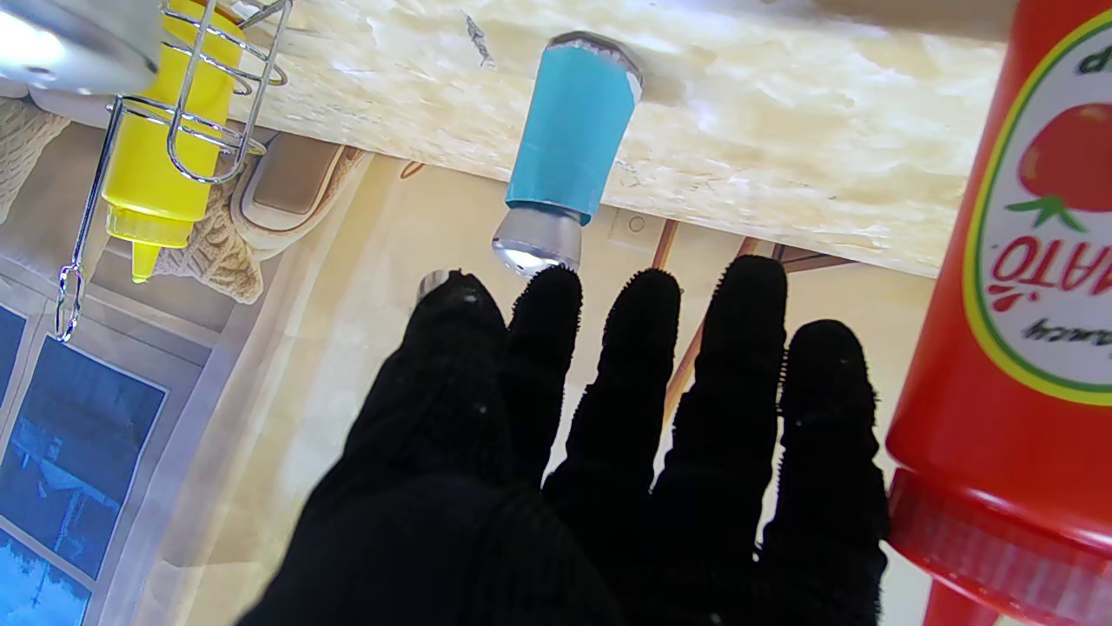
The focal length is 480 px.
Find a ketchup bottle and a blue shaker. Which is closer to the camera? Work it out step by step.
Ketchup bottle: at (1026, 286), depth: about 9.0 cm
Blue shaker: at (568, 138), depth: about 18.1 cm
Compare the depths: 9.0 < 18.1
Answer: ketchup bottle
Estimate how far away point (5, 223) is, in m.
0.630
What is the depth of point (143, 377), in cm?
52.8
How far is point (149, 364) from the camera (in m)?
0.530
